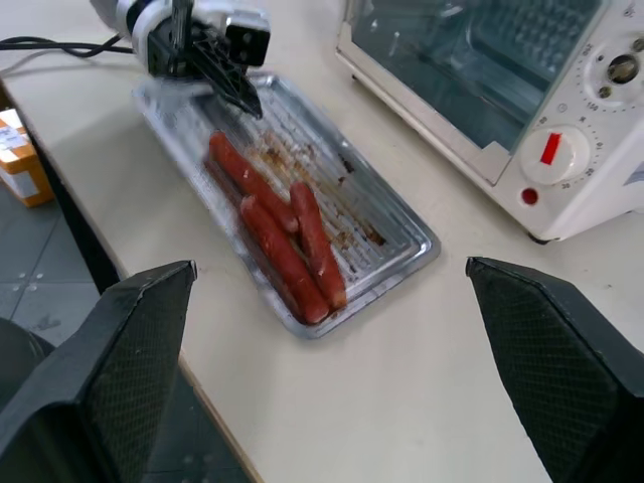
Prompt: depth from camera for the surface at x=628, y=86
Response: 23.7 centimetres

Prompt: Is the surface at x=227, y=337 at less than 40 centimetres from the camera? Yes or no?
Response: yes

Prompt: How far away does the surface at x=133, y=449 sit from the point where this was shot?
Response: 6.6 centimetres

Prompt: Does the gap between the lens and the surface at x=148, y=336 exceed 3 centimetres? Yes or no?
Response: yes

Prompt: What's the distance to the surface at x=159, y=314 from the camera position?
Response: 7.9 centimetres

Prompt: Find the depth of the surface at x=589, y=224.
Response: 31.2 centimetres

